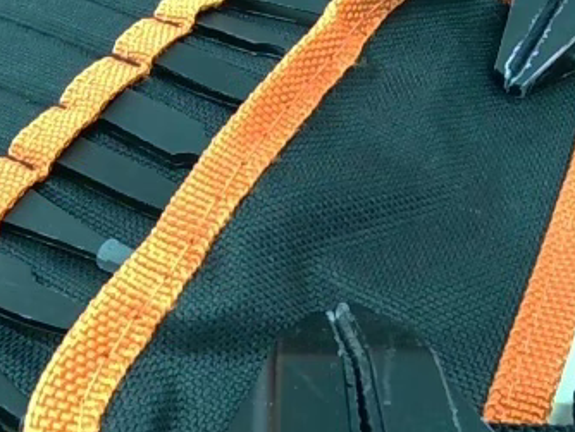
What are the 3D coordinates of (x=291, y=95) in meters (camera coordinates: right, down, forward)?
(0.001, -0.023, 0.132)

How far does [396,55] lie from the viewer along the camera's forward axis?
0.146 m

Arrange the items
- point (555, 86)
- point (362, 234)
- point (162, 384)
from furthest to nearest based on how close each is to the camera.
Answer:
point (555, 86), point (362, 234), point (162, 384)

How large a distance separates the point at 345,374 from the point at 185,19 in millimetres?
111

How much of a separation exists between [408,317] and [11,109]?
0.092m

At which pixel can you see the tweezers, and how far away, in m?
(121, 172), 0.129 m

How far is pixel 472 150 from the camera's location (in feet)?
0.443

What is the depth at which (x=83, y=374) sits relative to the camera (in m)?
0.095

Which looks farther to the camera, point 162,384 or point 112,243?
point 112,243

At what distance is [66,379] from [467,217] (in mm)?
74

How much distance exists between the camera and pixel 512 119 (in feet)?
0.464

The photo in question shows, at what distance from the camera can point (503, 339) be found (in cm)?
10.8

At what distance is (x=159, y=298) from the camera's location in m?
0.105

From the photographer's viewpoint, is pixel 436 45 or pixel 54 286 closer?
pixel 54 286

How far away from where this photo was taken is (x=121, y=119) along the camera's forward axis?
0.458 ft

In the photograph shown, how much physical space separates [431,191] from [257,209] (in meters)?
0.033

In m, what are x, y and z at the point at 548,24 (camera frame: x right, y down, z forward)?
(0.053, -0.039, 0.141)

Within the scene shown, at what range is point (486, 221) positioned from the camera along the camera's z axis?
0.124 metres
